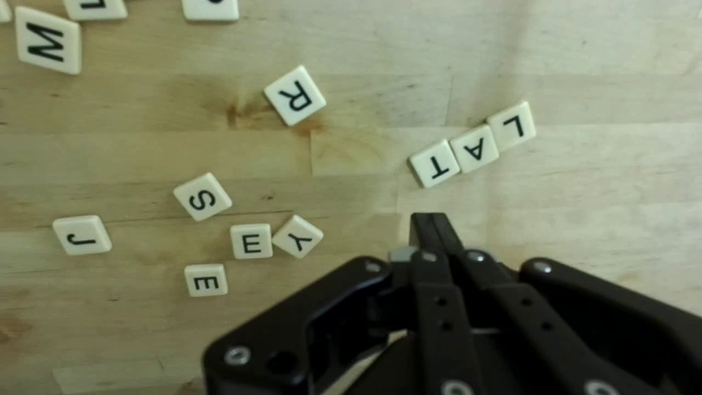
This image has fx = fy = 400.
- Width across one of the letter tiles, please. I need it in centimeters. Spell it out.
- two centimetres
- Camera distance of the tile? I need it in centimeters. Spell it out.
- nineteen centimetres
